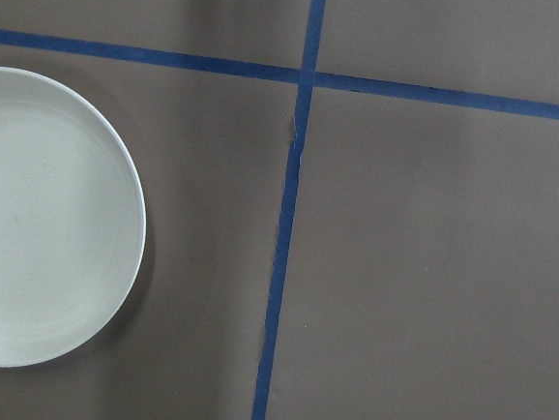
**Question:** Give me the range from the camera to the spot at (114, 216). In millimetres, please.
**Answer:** about 321 millimeters

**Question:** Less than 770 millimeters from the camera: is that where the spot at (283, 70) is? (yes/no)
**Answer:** yes

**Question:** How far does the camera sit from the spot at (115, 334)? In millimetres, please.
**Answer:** about 336 millimeters

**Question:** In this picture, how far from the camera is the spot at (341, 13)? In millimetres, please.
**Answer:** about 307 millimeters

